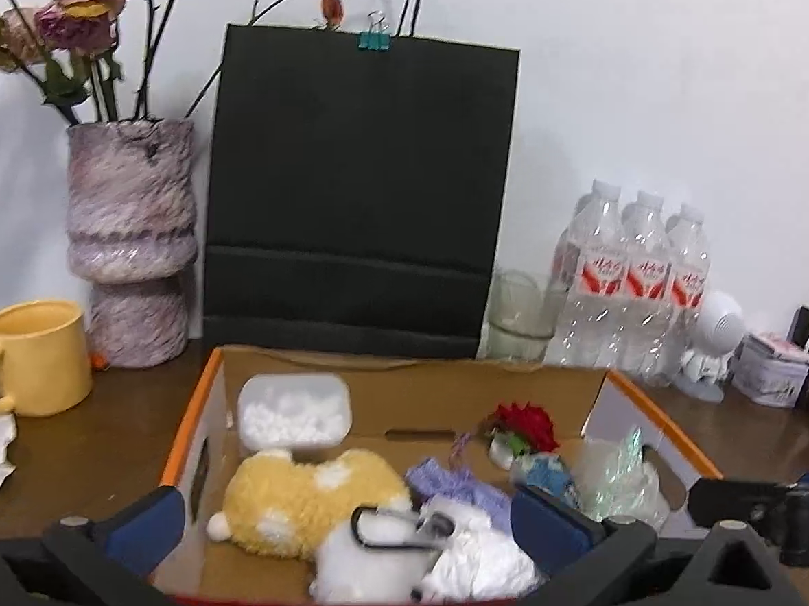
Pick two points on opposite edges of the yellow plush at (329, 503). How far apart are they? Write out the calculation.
Physical size ≈ 10.2 cm
Opposite edges: (223, 505), (410, 503)
Apparent size = √((410 - 223)² + (505 - 503)²) = 187 px
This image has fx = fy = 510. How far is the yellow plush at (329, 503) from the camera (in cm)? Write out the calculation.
Depth = focal length × physical size / apparent size = 510 × 10.2 / 187 = 27.8 cm
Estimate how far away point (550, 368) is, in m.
0.399
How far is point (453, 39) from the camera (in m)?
0.445
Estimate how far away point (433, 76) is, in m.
0.373
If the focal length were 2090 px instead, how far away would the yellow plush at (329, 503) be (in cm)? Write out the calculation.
Depth = focal length × physical size / apparent size = 2090 × 10.2 / 187 = 114.0 cm
